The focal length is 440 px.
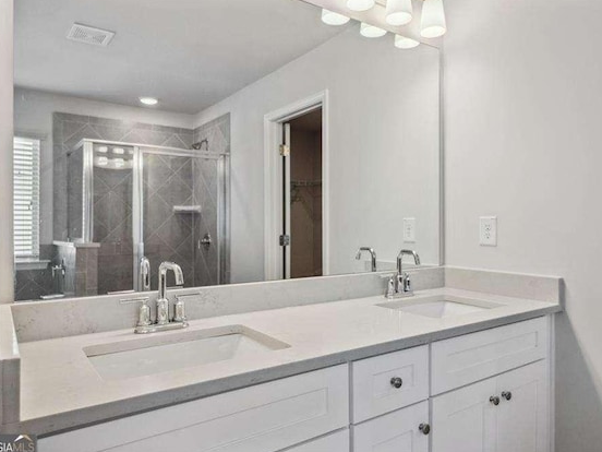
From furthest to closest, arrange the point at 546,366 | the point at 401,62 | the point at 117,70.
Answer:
the point at 401,62
the point at 546,366
the point at 117,70

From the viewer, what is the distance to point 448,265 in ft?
6.34

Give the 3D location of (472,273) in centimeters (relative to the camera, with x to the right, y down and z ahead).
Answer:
(73, 20, 182)

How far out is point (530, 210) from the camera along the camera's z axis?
1.62 meters

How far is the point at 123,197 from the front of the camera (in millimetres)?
1296

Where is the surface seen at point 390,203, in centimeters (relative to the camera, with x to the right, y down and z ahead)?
(39, -10, 188)

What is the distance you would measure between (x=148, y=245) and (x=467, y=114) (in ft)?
4.55

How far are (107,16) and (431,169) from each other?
1364 millimetres

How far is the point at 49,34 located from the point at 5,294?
0.69m

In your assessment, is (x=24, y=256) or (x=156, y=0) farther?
(x=156, y=0)

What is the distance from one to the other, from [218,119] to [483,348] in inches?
43.8

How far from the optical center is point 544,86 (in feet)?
5.14

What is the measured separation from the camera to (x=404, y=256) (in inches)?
74.7

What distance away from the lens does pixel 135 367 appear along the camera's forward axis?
112 centimetres

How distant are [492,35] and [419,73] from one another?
324mm

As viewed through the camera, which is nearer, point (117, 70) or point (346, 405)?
point (346, 405)

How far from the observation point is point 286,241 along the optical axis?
1.62 m

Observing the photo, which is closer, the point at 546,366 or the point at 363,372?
the point at 363,372

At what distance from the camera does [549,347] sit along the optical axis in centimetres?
154

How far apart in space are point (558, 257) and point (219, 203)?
1210 mm

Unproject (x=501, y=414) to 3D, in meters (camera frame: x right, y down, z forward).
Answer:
(0.64, 0.60, 1.37)

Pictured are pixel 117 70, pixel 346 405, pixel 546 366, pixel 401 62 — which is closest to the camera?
pixel 346 405

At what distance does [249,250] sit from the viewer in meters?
1.51
